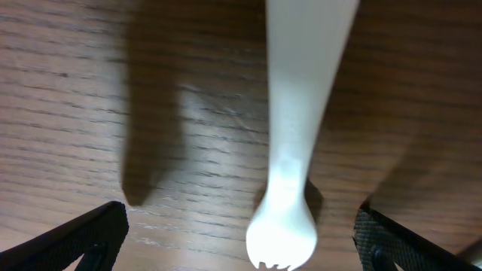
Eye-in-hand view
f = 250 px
- Should the jaws be shifted right to match up with the white fork?
[A] Yes
[B] No
- [A]
- Depth of the white fork from the viewer?
[A] 6 cm
[B] 15 cm
[C] 24 cm
[D] 9 cm
- [A]
